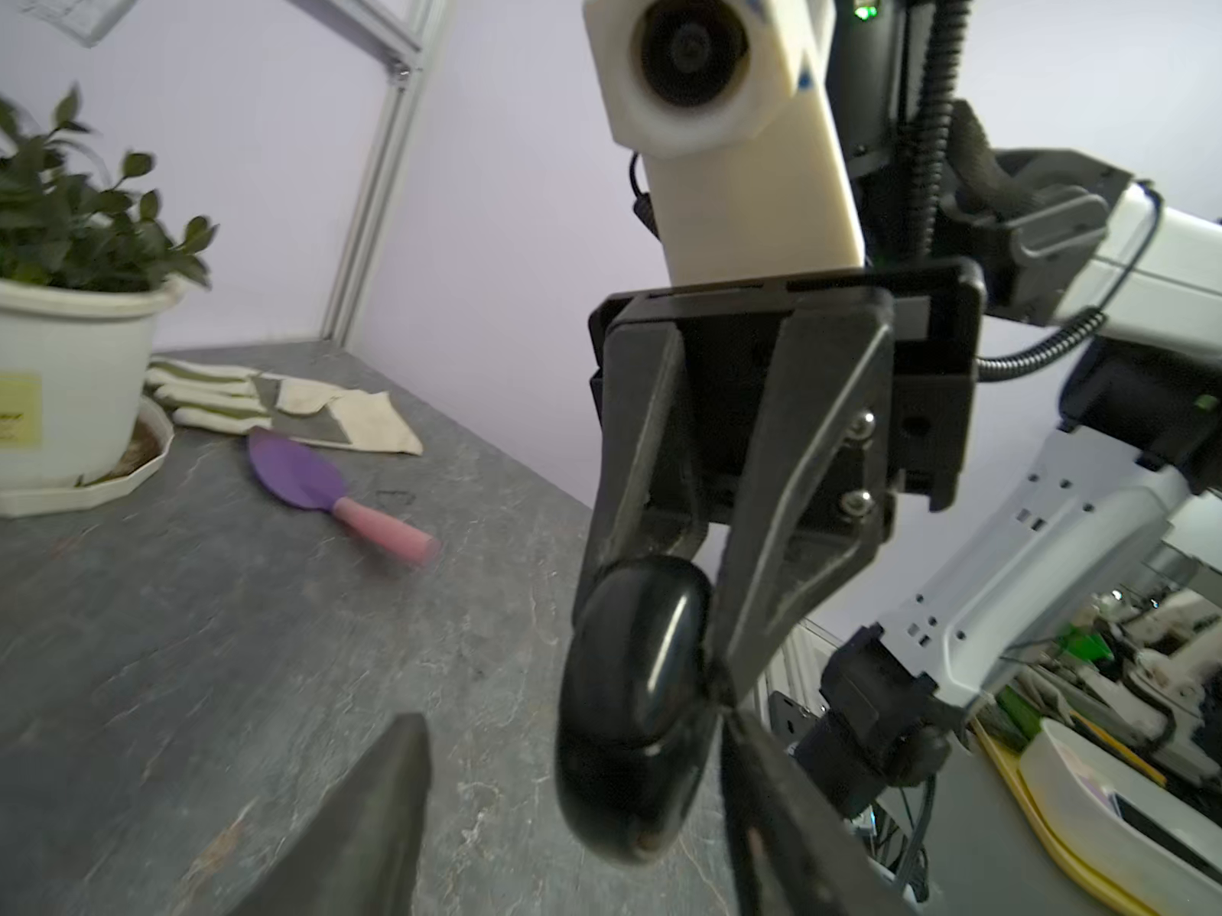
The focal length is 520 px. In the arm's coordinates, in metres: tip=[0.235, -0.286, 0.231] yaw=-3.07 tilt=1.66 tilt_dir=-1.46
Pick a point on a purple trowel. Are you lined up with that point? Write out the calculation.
Purple trowel: pixel (298, 474)
Spot straight below the gripper: (561, 748)
Error right in the picture ≈ -0.172 m
Error up in the picture ≈ 0.363 m
Picture right, in the arm's axes = (cos(yaw), sin(yaw)) = (cos(-3.07), sin(-3.07)) = (-0.997, -0.072)
Picture up, in the arm's axes = (-sin(yaw), cos(yaw)) = (0.072, -0.997)
Move = error right × picture right + error up × picture up = -0.172 × (-0.997, -0.072) + 0.363 × (0.072, -0.997) = (0.198, -0.350) m
New position = tip + move = (0.235, -0.286) + (0.198, -0.350) = (0.433, -0.636) m
Distance to move = √(0.198² + (-0.350)²) = 0.402 m
Lined up (within 0.02 m)? 0.402 ≥ 0.02, so no
